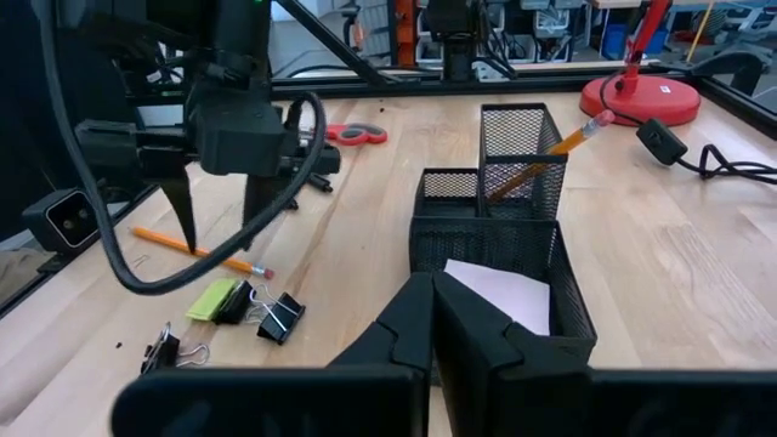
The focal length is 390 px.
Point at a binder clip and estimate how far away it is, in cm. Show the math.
Position in the image: (284, 311)
Edges: (257, 333), (283, 293)
Size in the image = √((283 − 257)² + (333 − 293)²) = 48 px
Physical size ≈ 3.4 cm
Depth = focal length × physical size / size in the image = 390 × 3.4 / 48 = 27.6 cm
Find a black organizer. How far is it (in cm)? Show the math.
Position in the image: (500, 236)
Edges: (409, 254), (559, 229)
Size in the image = √((559 − 409)² + (254 − 229)²) = 152 px
Physical size ≈ 10.9 cm
Depth = focal length × physical size / size in the image = 390 × 10.9 / 152 = 28.0 cm
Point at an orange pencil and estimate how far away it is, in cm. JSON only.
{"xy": [147, 234], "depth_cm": 38.7}
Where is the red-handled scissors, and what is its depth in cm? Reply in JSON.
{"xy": [352, 134], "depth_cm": 53.8}
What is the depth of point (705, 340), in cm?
24.9
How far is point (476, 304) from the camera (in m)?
0.081
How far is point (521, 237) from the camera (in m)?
0.282
